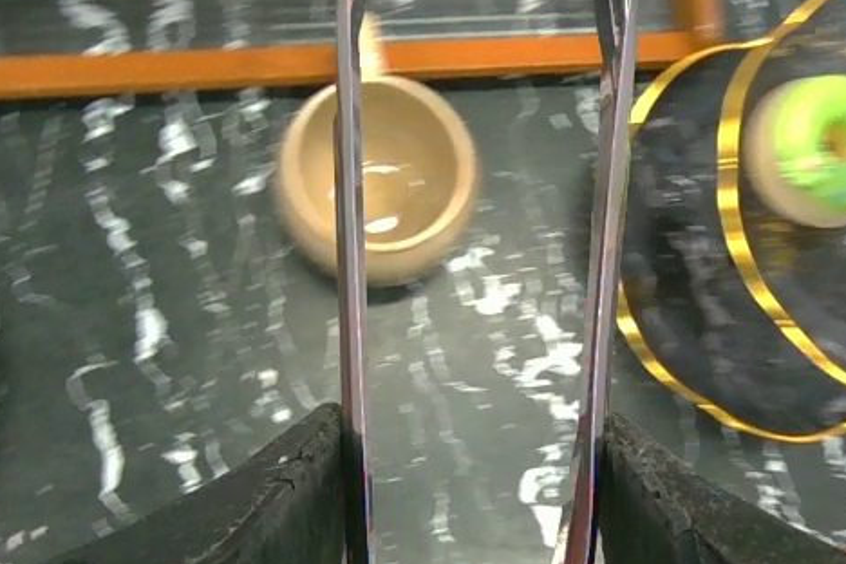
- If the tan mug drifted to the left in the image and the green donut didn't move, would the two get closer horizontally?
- No.
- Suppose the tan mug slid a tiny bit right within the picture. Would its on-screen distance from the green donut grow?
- No.
